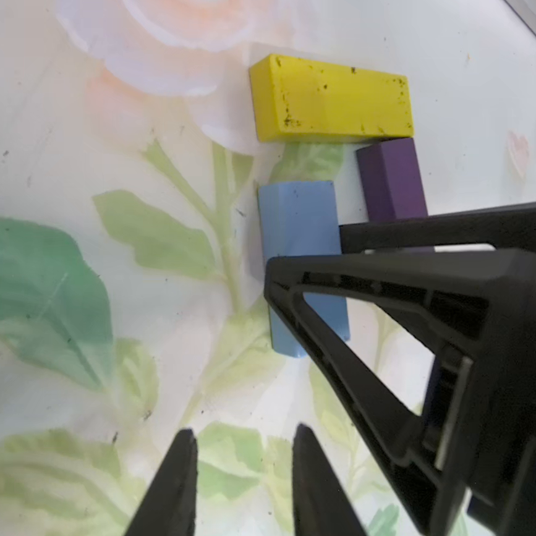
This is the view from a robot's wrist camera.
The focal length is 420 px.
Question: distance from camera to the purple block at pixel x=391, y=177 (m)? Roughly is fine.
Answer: 0.19

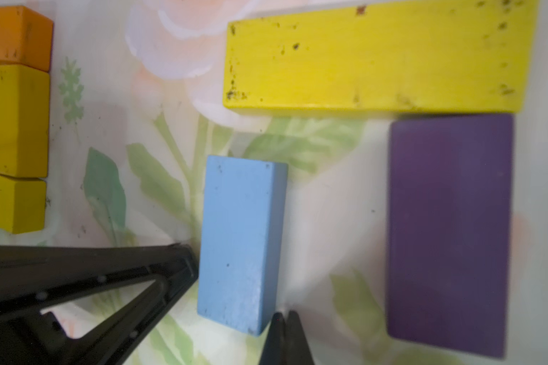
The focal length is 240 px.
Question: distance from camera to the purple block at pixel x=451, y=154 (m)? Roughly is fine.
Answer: 0.07

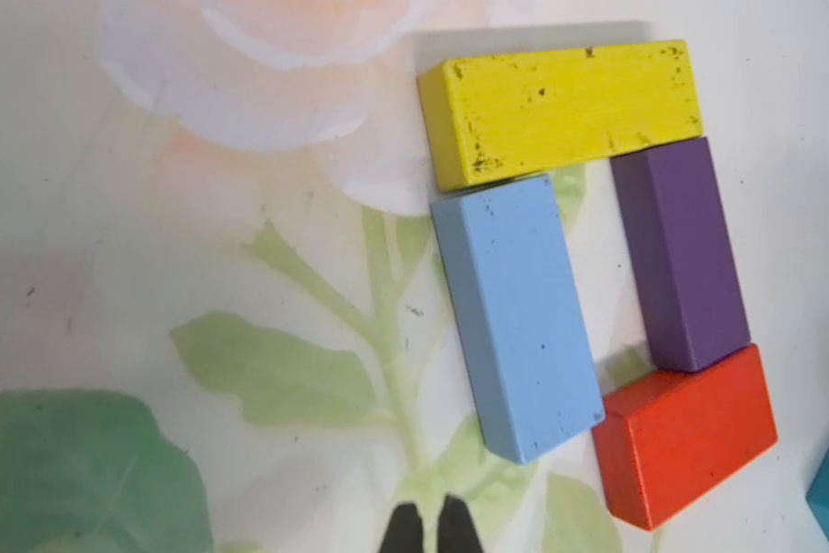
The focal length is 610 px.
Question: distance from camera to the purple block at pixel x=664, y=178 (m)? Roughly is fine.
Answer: 0.18

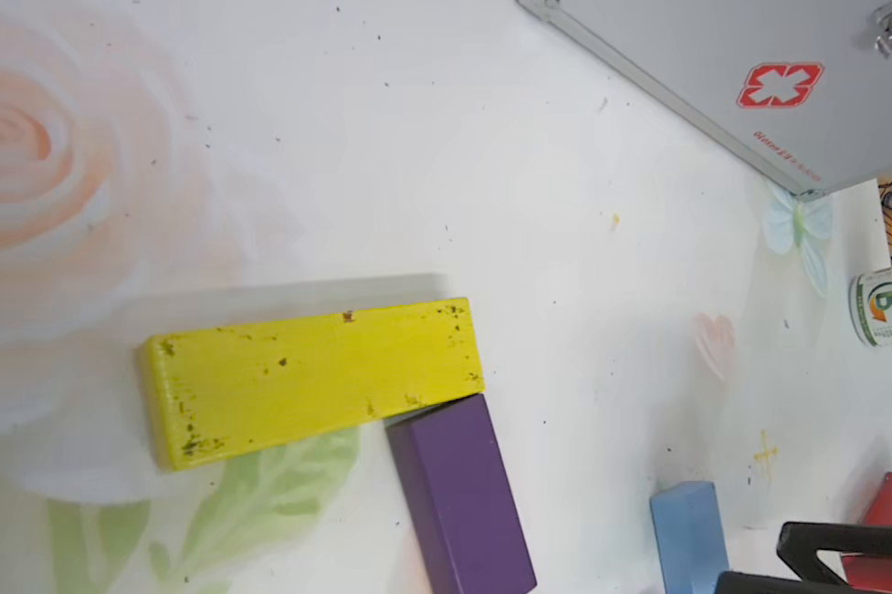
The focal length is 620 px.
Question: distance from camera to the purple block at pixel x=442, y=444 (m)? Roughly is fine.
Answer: 0.18

